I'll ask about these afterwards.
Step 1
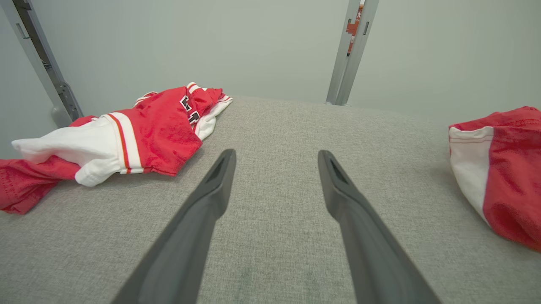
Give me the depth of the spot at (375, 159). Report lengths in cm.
26.5 cm
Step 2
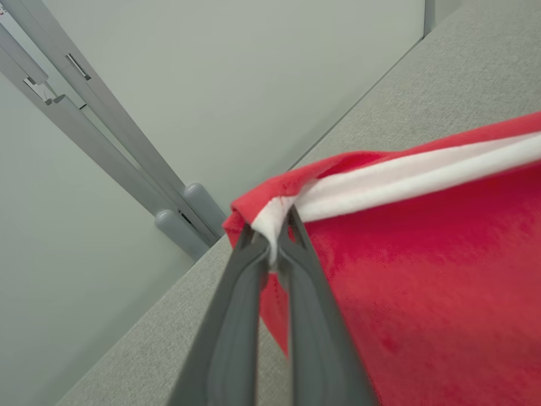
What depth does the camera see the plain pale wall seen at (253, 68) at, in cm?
46.7 cm
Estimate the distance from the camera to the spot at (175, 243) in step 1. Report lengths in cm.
6.1 cm
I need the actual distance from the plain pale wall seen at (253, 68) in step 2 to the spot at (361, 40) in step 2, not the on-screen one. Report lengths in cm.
31.0 cm
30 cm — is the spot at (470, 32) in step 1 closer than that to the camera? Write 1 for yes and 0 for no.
0
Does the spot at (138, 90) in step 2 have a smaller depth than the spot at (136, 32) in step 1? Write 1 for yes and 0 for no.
1
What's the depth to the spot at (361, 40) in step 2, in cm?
61.3 cm
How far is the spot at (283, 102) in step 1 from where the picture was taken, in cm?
40.7 cm
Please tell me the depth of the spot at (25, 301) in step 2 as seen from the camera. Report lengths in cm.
38.4 cm
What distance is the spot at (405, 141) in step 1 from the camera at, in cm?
30.9 cm
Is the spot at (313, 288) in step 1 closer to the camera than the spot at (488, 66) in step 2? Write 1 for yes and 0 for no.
1
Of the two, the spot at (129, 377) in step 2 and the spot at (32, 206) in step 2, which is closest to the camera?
The spot at (129, 377) in step 2
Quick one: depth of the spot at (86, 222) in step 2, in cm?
39.8 cm
